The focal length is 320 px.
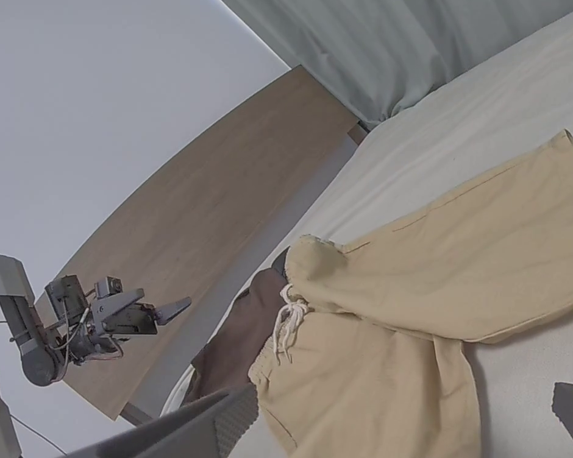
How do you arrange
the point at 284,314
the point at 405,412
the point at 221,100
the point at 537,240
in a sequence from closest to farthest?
the point at 537,240
the point at 405,412
the point at 284,314
the point at 221,100

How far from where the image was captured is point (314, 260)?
455mm

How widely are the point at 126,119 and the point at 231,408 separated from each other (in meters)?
1.312

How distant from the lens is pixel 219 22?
1.396 metres

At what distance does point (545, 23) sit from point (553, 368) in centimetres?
110.0

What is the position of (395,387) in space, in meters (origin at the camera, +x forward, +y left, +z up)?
(0.229, -0.080, -0.129)

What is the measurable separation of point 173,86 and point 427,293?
1340 millimetres

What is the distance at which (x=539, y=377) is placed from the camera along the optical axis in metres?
0.134

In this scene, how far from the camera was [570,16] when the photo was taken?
0.524 metres

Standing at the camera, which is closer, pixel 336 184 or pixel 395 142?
pixel 395 142

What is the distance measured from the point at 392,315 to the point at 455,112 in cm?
62.6

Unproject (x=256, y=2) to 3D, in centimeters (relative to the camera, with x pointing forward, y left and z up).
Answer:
(129.9, 20.1, 100.8)

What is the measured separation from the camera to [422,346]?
22.6 centimetres

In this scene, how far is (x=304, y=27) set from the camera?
4.209ft

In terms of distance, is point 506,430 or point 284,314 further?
point 284,314

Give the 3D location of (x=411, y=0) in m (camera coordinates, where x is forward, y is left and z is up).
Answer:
(0.903, -0.377, 0.812)

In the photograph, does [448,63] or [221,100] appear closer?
[448,63]

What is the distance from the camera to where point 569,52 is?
0.382m

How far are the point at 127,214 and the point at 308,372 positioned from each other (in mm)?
893

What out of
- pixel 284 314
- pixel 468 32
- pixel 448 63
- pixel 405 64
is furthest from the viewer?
pixel 405 64

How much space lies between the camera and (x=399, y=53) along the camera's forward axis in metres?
1.086

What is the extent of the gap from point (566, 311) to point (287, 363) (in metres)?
0.365

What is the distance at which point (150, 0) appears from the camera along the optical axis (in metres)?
1.299
